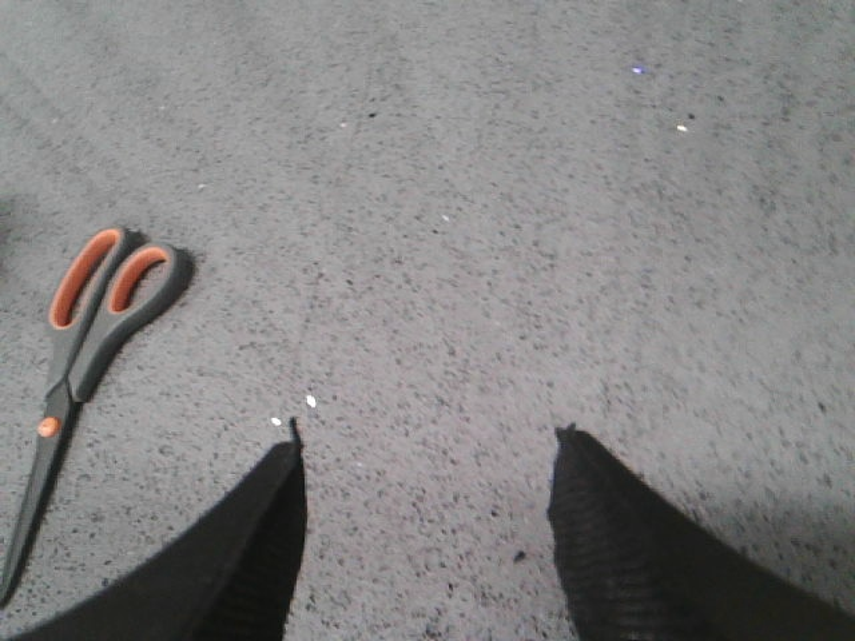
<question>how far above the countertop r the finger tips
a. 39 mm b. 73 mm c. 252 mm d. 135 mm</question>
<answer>d. 135 mm</answer>
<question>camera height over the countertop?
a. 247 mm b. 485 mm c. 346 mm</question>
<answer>a. 247 mm</answer>
